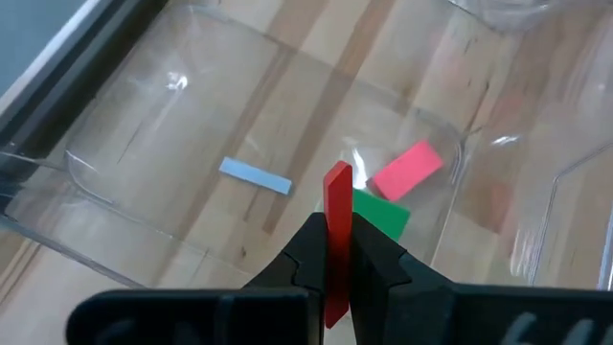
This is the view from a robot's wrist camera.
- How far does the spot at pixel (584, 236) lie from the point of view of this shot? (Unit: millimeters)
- 207 mm
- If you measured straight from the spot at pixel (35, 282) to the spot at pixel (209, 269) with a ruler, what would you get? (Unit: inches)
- 4 in
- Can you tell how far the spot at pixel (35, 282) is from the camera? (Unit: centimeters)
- 16 cm
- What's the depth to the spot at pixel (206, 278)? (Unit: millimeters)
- 174 mm
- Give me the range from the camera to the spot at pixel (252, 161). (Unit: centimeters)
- 19 cm
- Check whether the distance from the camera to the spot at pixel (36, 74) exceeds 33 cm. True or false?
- False
